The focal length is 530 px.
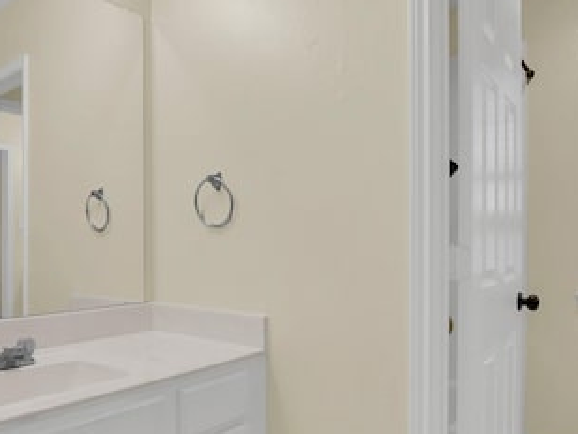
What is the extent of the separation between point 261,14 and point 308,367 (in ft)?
3.67

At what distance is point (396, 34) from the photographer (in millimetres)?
1478

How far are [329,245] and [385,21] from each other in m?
0.63

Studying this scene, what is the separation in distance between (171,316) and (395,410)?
88cm

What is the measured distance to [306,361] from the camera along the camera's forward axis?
62.8 inches

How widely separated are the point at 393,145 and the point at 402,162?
6 centimetres

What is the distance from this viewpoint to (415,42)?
141cm

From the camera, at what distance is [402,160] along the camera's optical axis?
1449 mm

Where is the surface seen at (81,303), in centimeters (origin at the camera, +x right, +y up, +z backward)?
(-73, -31, -183)

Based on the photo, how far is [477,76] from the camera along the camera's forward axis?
59.1 inches

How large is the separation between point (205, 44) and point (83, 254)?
0.86 metres

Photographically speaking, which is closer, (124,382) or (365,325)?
(124,382)

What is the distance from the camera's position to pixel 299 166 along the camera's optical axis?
5.38 feet

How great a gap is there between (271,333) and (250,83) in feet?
2.65

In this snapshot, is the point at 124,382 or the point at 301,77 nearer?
the point at 124,382

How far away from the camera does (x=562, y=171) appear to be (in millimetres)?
2782

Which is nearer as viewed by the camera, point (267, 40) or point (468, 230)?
point (468, 230)

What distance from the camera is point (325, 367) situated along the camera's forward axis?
5.12ft

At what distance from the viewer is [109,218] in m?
1.92

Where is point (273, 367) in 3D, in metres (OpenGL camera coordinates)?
(-0.05, -0.48, -1.67)

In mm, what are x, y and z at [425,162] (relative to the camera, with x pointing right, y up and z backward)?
(342, 135, -1388)
